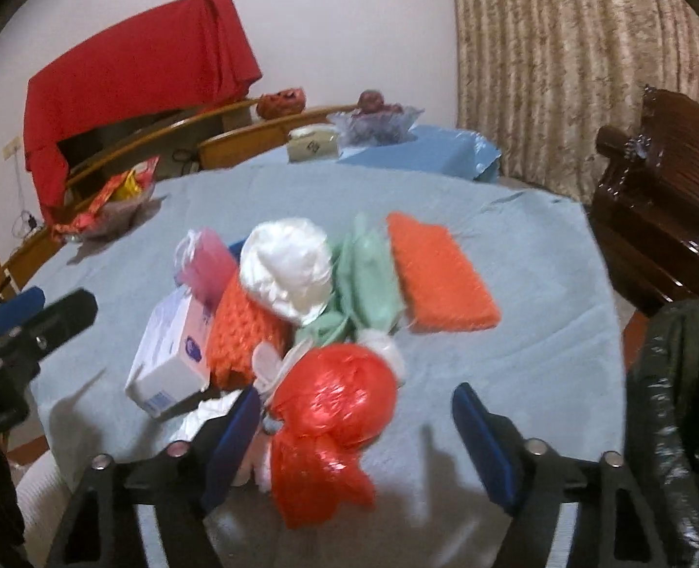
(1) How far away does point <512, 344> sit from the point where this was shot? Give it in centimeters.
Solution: 17.6 centimeters
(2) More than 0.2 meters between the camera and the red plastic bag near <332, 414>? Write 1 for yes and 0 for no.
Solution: 0
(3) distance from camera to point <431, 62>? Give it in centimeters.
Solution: 177.4 centimeters
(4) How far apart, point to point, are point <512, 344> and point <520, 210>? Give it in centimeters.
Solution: 23.1 centimeters
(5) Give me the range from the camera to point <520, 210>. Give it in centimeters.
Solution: 32.9 centimeters
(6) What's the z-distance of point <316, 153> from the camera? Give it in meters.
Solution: 0.617 meters
